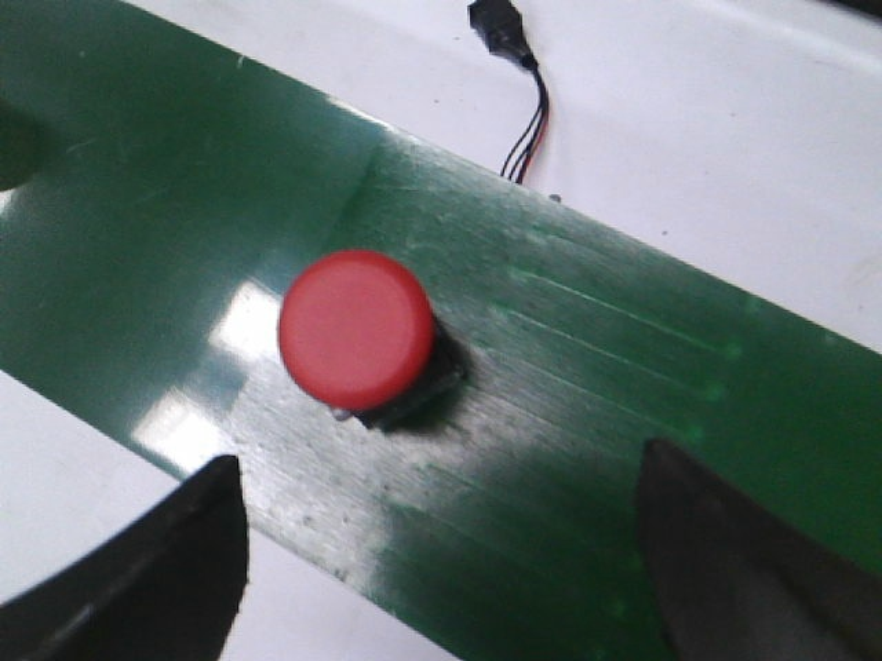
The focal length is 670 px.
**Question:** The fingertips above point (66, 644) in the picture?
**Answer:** Yes.

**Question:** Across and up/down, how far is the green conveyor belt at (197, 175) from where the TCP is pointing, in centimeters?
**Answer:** 8.9 centimetres to the left, then 3.2 centimetres up.

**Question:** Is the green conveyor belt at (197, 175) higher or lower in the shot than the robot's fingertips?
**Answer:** Higher.

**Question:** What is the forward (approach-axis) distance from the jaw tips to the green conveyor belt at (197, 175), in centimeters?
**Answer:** About 15.3 centimetres.

